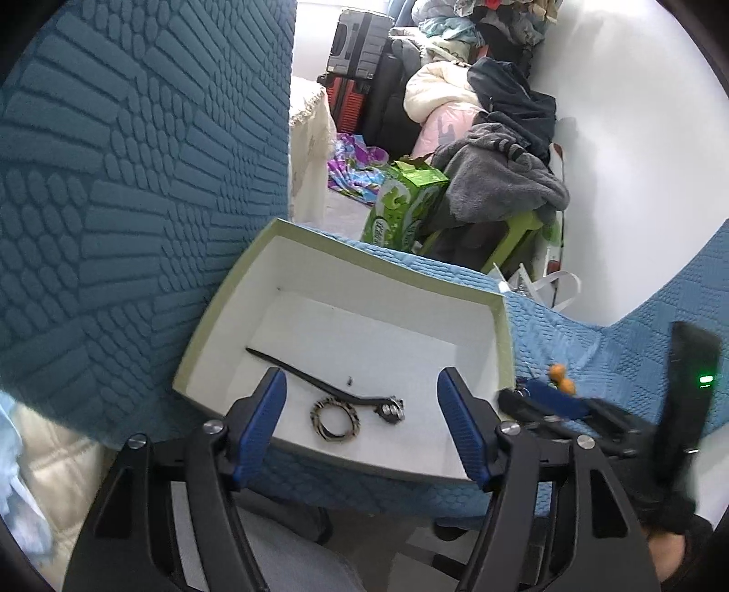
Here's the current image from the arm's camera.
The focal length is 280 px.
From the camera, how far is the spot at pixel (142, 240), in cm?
11 centimetres.
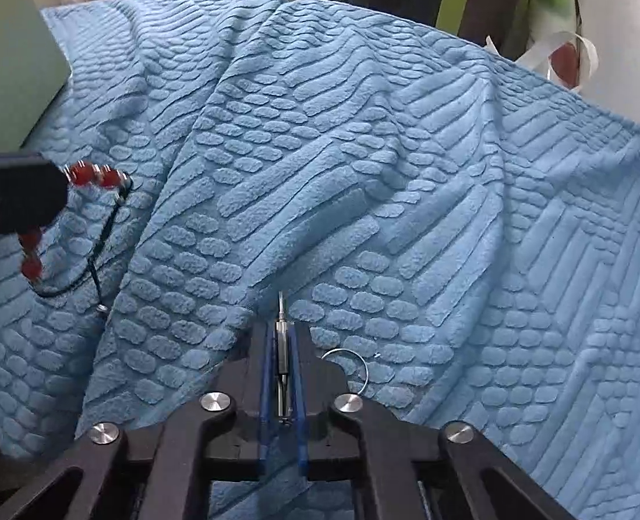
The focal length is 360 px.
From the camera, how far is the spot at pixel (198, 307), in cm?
13 centimetres.
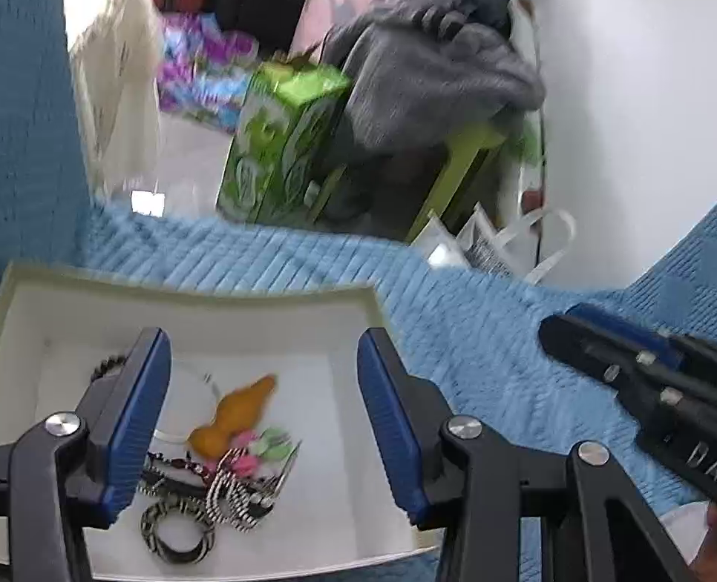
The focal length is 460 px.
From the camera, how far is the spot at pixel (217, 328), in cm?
30 centimetres.
